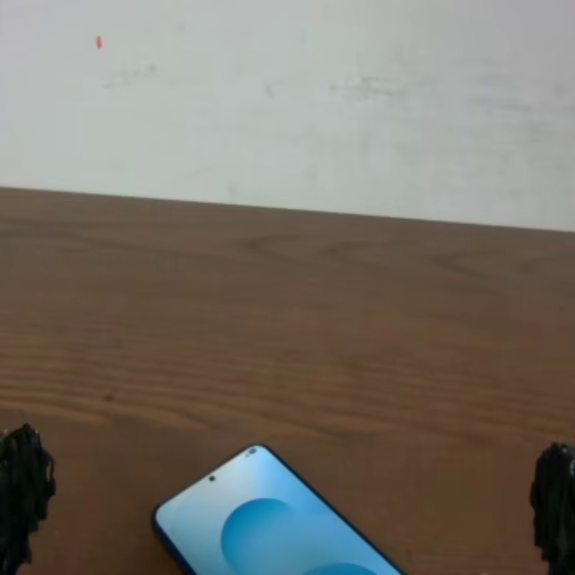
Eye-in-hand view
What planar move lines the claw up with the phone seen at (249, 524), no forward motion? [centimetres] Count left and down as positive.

[2.0, 14.6]

